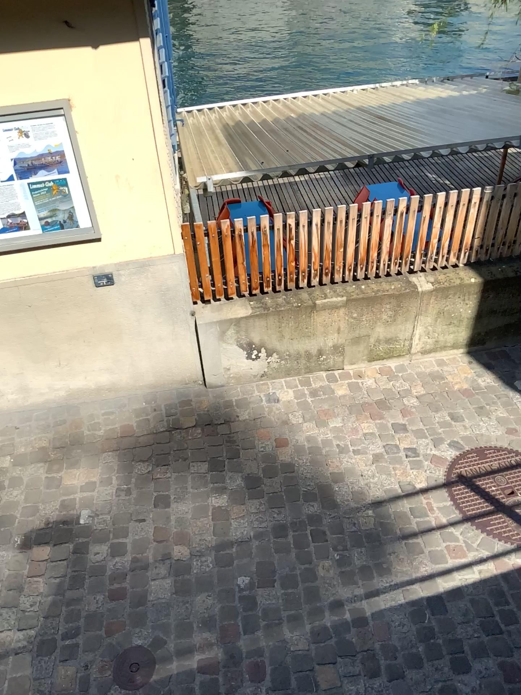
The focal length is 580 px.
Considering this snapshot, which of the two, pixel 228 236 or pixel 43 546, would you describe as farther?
pixel 228 236

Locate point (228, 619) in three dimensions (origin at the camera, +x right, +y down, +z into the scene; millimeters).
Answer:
(-160, 1305, 2756)

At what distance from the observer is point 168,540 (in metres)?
3.12

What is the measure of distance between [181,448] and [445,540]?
5.38 feet

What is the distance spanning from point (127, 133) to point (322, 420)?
7.03 feet

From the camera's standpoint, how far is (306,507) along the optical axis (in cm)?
329

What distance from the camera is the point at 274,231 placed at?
11.5 feet

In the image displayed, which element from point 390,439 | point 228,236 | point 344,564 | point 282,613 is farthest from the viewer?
point 390,439

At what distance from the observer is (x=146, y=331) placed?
12.1 ft

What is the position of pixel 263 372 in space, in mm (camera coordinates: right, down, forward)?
(12, 186, 4066)

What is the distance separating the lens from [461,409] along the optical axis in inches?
156

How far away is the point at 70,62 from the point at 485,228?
273 centimetres

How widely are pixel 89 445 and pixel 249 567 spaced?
4.38ft

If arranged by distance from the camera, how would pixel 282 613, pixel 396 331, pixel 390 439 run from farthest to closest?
1. pixel 396 331
2. pixel 390 439
3. pixel 282 613

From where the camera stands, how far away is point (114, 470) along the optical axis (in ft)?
11.5

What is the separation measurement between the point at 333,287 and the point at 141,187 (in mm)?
1401

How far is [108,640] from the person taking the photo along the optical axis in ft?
8.79

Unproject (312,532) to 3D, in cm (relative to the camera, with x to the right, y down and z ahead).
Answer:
(28, 102, 315)

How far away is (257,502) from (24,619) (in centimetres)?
131

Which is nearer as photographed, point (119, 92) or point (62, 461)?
point (119, 92)

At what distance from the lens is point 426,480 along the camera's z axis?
344 cm

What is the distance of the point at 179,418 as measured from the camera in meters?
3.85

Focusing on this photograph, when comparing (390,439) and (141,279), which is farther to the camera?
(390,439)
